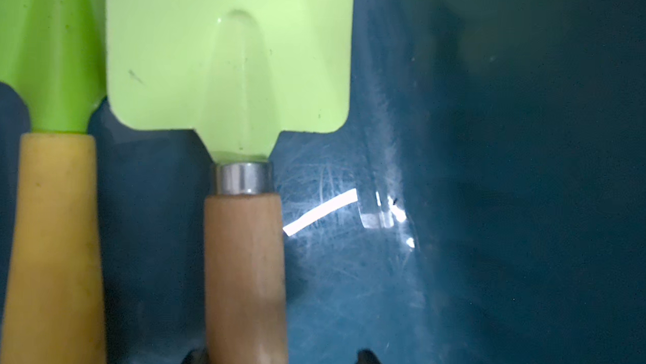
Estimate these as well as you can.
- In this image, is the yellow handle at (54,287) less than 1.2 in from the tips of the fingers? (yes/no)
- no
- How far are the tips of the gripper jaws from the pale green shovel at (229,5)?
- 3.4 in
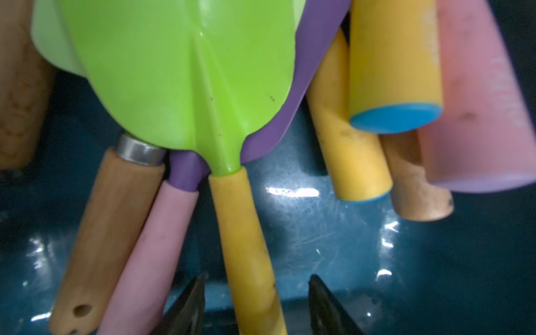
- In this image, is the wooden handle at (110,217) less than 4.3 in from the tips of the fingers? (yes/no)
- yes
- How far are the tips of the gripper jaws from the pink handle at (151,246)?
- 2.0 in
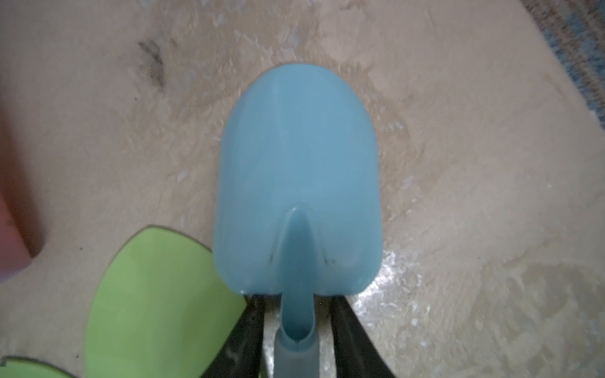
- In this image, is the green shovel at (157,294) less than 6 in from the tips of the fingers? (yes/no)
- yes
